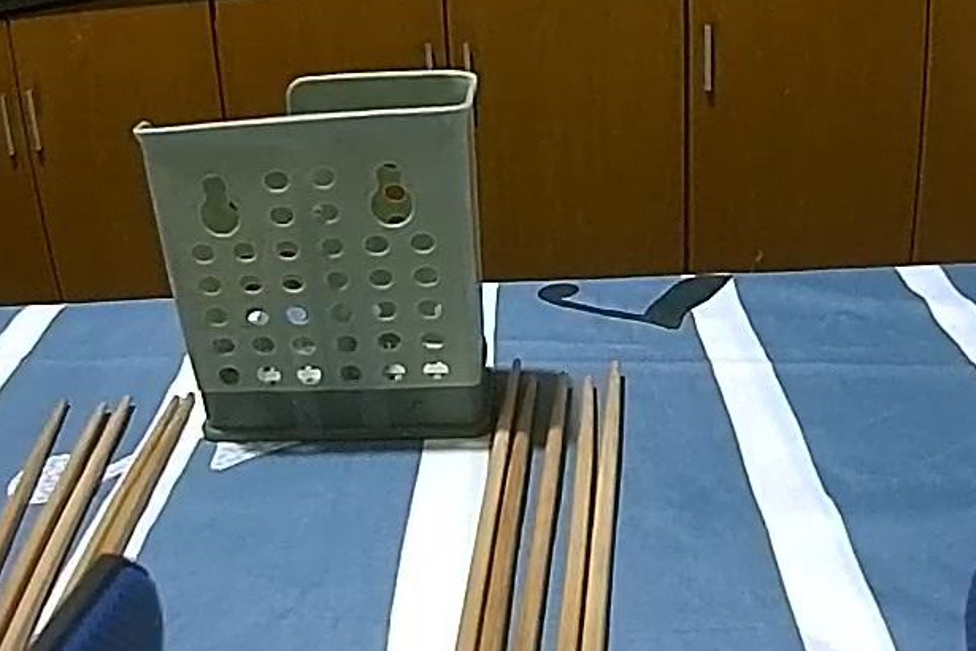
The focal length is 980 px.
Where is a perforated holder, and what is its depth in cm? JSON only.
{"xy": [322, 229], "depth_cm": 36.8}
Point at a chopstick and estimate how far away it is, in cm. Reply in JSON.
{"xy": [508, 400], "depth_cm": 42.6}
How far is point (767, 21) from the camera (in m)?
1.502
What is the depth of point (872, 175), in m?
1.618
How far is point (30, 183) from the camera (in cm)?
153.2
